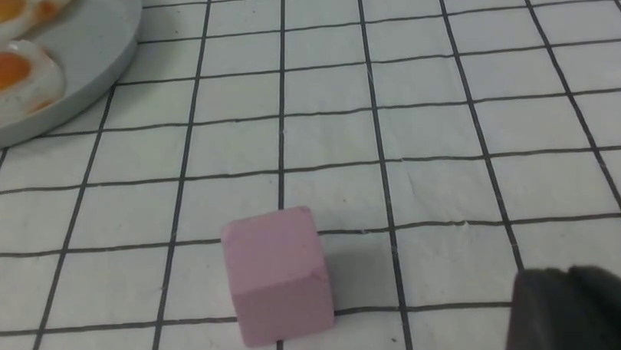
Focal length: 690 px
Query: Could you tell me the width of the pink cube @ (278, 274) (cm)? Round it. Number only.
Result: 3
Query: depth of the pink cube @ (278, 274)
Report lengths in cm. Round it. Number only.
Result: 24
